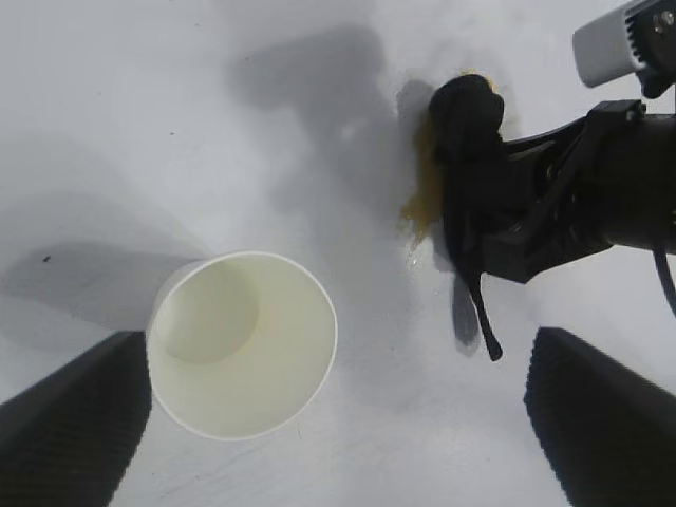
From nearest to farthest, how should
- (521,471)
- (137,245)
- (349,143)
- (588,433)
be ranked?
1. (588,433)
2. (137,245)
3. (349,143)
4. (521,471)

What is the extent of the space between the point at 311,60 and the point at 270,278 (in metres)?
0.118

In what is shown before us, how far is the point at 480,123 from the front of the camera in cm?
29.8

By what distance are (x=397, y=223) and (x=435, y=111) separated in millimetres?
67

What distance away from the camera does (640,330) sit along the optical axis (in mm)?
409

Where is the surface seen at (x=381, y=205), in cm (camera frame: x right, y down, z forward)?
(2.1, -1.9, 31.2)

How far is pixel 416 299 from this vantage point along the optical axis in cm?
32.5

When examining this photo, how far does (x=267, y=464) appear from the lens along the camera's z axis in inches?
11.32

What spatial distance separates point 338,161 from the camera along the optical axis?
29.9cm

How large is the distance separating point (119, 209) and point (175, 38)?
85mm

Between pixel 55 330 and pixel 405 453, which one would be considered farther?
pixel 405 453

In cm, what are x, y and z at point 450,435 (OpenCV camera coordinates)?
(6.6, 12.3, 34.1)

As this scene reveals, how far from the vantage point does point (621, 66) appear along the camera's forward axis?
0.728 ft

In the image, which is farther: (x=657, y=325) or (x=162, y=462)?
(x=657, y=325)

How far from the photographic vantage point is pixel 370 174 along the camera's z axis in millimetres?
308

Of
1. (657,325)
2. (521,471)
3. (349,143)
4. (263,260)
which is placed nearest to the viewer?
(263,260)

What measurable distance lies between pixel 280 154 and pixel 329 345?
11.2cm

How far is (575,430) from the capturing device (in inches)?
4.10

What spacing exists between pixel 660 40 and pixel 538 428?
0.166m

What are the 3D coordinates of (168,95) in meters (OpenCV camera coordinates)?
(-0.083, -0.067, 0.258)

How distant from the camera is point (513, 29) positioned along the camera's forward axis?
1.136 feet

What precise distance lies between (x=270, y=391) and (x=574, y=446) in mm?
146

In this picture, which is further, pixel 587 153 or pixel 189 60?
pixel 189 60
